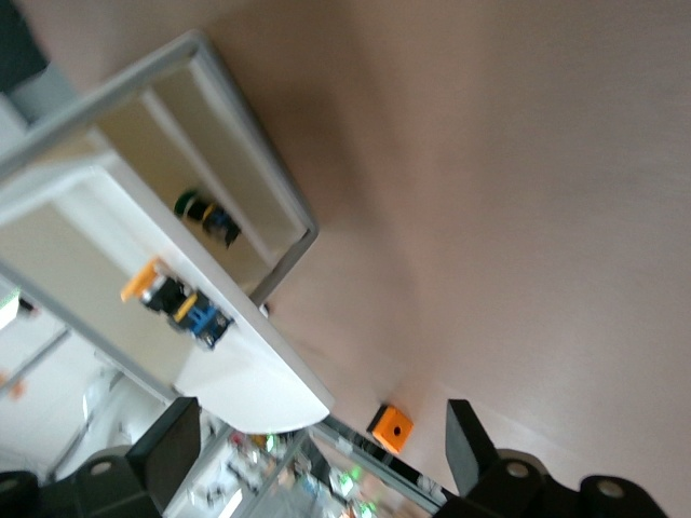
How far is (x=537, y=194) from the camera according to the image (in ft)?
1.115

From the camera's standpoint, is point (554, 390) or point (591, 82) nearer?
point (591, 82)

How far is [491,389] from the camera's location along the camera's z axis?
0.630 meters

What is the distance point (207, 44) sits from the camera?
1.436ft

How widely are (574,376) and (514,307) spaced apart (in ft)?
0.395

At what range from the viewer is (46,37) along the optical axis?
646 mm

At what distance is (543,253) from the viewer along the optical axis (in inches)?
14.98

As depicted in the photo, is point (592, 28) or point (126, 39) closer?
point (592, 28)

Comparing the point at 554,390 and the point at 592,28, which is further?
the point at 554,390

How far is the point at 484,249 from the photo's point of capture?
423 mm

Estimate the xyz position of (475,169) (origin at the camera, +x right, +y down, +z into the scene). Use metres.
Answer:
(0.109, -0.080, 0.358)

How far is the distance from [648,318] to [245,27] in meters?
0.453

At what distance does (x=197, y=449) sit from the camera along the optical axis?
149 mm

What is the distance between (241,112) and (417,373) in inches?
20.66

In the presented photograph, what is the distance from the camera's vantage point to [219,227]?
497mm

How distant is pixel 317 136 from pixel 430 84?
155mm

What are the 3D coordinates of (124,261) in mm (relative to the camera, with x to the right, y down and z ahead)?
(-223, -2, 414)
